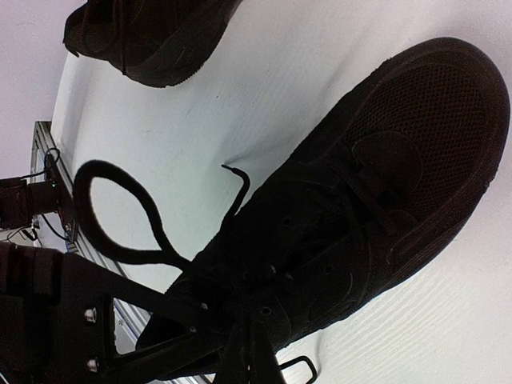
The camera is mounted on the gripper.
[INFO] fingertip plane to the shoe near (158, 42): 0.15m.
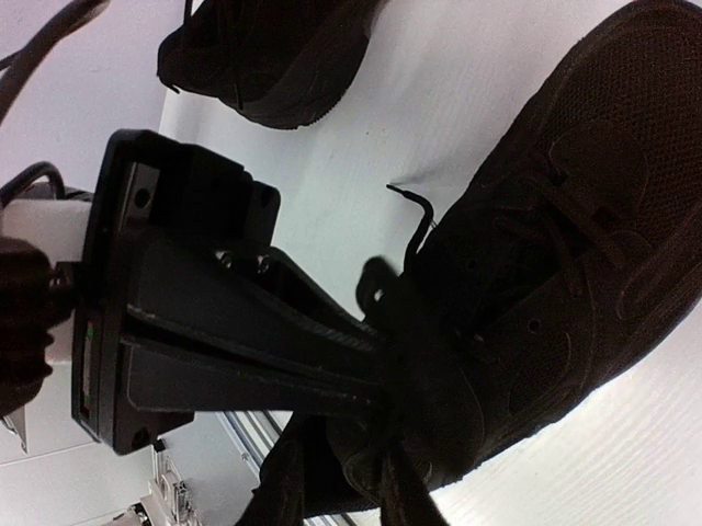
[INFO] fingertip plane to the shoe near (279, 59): 0.17m.
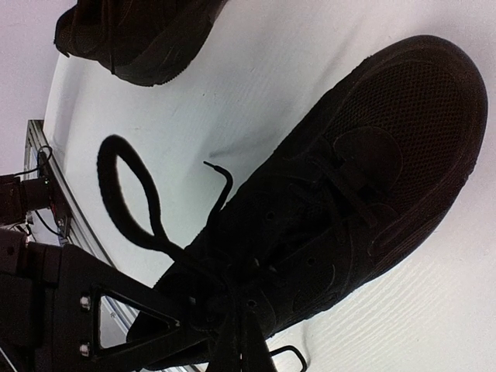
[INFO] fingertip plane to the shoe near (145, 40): 0.15m.
